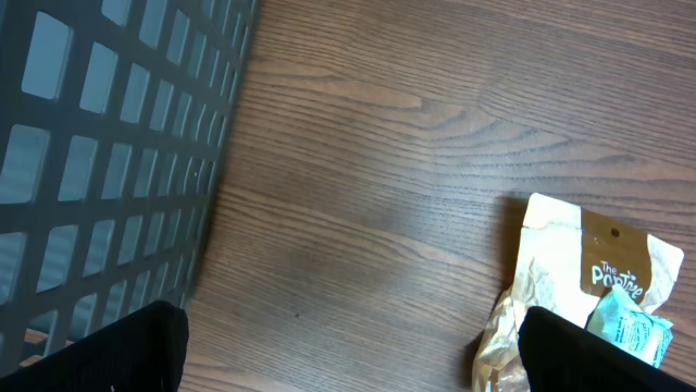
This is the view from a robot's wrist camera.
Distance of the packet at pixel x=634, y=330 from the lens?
23.7 centimeters, roughly.
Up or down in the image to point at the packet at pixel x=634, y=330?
Down from the camera's view.
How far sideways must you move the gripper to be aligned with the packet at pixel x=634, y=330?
19.4 centimeters right, more or less.
